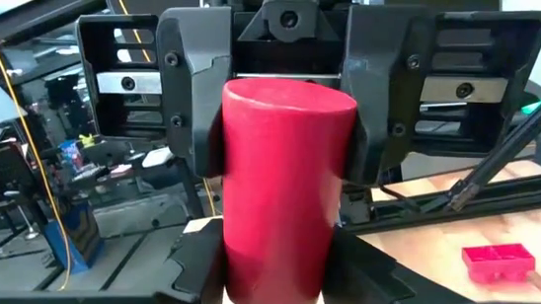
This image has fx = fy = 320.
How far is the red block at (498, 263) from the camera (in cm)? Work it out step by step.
Real span ≈ 4.1 cm
Endpoints: (497, 244), (499, 278)
Apparent span = √((499 - 497)² + (278 - 244)²) = 34 px
Distance = focal length × real span / apparent span = 320 × 4.1 / 34 = 38.6 cm
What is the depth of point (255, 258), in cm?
8.3
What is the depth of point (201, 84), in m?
0.090
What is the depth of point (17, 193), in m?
2.244
